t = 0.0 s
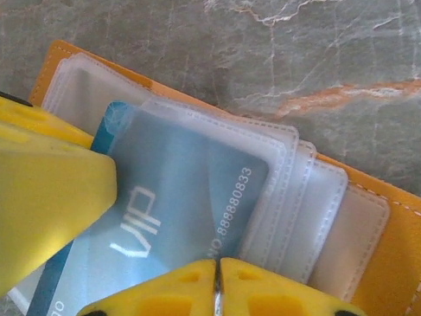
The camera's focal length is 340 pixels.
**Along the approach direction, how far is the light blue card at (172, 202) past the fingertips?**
Around 1.2 cm.

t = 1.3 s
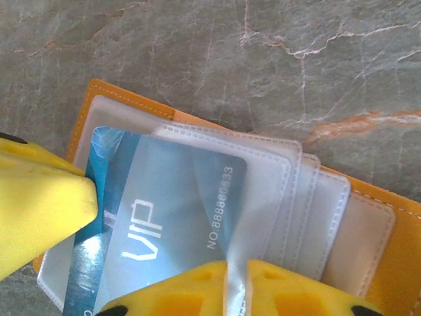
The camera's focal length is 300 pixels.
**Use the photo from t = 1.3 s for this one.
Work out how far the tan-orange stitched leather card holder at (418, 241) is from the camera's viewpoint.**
Around 7.5 cm.

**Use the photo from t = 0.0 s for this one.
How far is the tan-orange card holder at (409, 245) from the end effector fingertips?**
Around 4.8 cm.

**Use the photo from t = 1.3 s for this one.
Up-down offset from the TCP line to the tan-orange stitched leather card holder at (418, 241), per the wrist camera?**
Up: 2.2 cm.

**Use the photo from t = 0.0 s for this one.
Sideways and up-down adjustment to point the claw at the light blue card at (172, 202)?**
Left: 1.4 cm, up: 1.6 cm.

